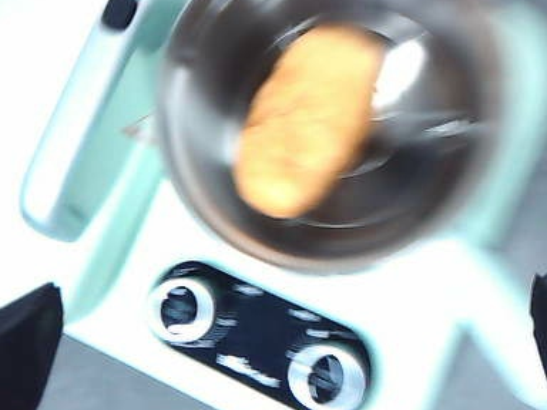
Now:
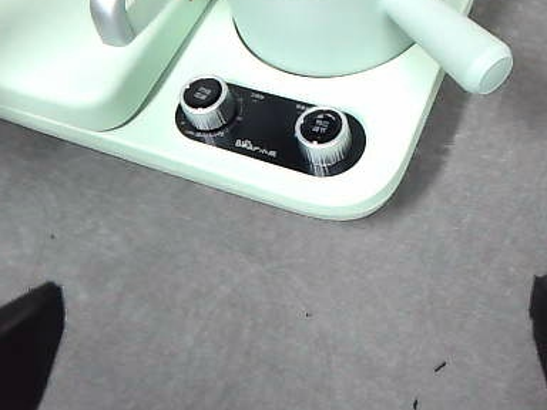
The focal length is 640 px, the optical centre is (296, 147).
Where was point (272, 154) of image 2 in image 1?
[264, 380]
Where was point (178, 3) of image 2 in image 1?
[139, 161]
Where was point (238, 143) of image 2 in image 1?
[222, 359]
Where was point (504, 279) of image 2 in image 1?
out of view
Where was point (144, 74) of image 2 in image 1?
[102, 264]
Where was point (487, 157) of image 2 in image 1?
hidden
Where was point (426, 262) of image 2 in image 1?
out of view
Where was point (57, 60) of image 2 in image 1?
out of view
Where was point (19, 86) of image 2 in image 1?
out of view
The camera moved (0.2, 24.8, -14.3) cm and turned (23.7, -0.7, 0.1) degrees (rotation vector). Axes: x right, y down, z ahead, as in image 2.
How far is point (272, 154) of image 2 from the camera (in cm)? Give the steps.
In image 1: (264, 380)
Lens distortion: small
Corrected for the turn = (264, 380) rotated by (-23.7, 0.7, -0.1) degrees = (264, 758)
Parallax in y = 758 - 154 = 604 px
Pixels from centre = 758 - 147 = 611 px
Depth = (focal length * move down - pixels from centre * move ahead) / parallax = (640 * 24.8 - 611 * (-14.3)) / 604 = (15872 - (-8737.3)) / 604 = 24609.3 / 604 = 40.7 cm
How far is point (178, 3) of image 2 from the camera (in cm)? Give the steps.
In image 1: (139, 161)
Lens distortion: small
Corrected for the turn = (139, 161) rotated by (-23.7, 0.7, -0.1) degrees = (132, 445)
Parallax in y = 445 - 3 = 442 px
Pixels from centre = 445 - 147 = 298 px
Depth = (focal length * move down - pixels from centre * move ahead) / parallax = (640 * 24.8 - 298 * (-14.3)) / 442 = (15872 - (-4261.4)) / 442 = 20133.4 / 442 = 45.6 cm
